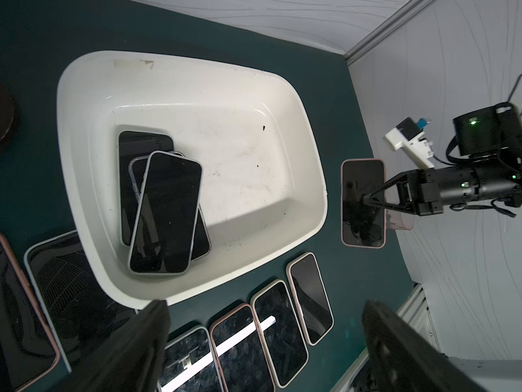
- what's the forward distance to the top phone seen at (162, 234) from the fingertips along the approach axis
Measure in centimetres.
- 15.8 centimeters.
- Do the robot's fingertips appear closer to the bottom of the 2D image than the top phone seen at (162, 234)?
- Yes.
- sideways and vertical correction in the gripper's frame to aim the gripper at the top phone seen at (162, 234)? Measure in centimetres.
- Left by 13.0 centimeters; down by 8.1 centimeters.
